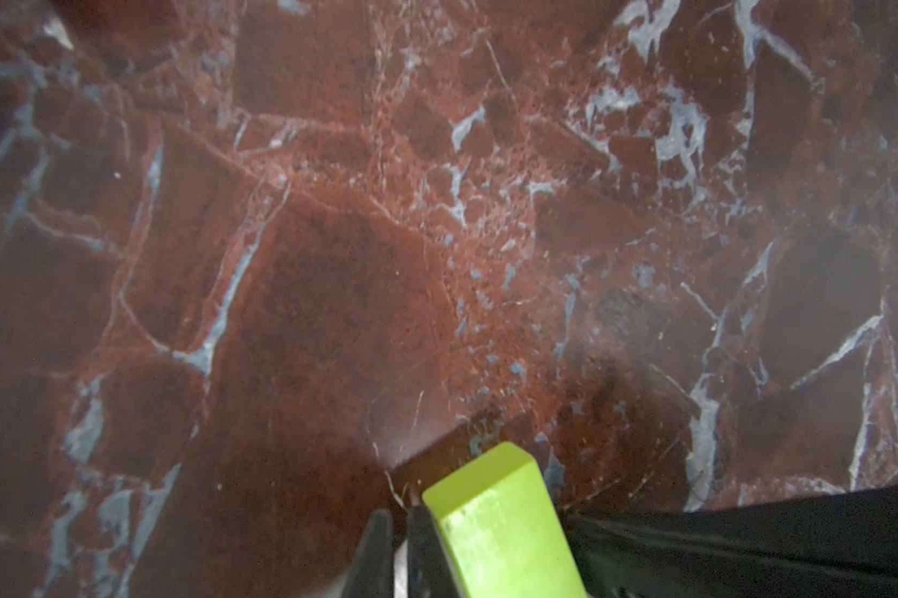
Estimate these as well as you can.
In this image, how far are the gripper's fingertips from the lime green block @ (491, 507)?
About 2.4 cm
